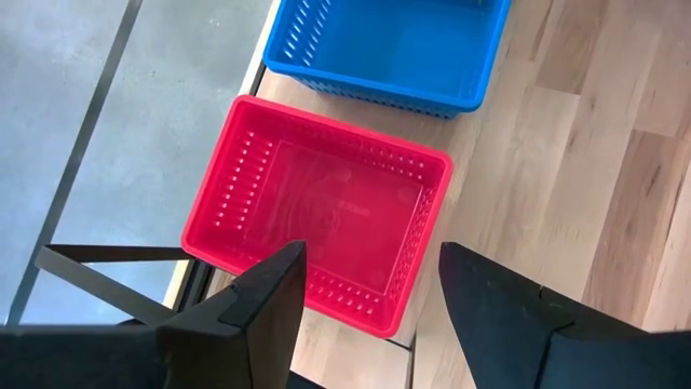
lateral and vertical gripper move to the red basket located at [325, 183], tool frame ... 31 millimetres to the left, 36 millimetres down
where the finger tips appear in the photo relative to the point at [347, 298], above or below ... above
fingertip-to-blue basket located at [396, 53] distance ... 268 millimetres
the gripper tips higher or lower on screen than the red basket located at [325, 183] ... lower
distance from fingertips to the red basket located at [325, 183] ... 200 millimetres
